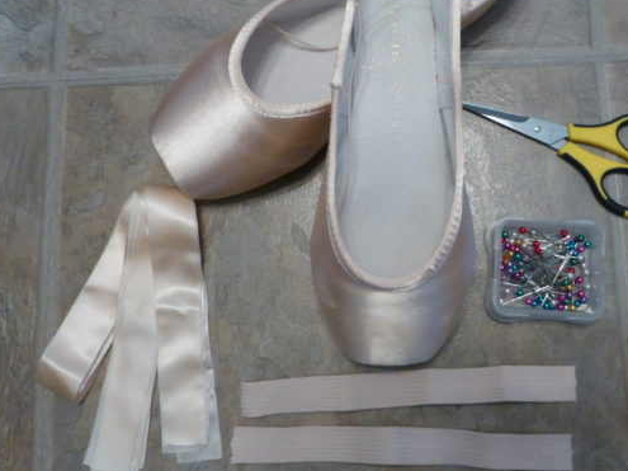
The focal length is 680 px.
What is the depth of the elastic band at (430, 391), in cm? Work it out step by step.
Edge pixels: (240, 397), (577, 380)
Actual size ≈ 17.7 cm
Size in the image = √((577 - 240)² + (397 - 380)²) = 337 px
Distance from the camera = focal length · actual size / size in the image = 680 · 17.7 / 337 = 35.7 cm
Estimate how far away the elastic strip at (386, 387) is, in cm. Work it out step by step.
Edge pixels: (239, 398), (576, 380)
Actual size ≈ 17.7 cm
Size in the image = √((576 - 239)² + (398 - 380)²) = 337 px
Distance from the camera = focal length · actual size / size in the image = 680 · 17.7 / 337 = 35.7 cm
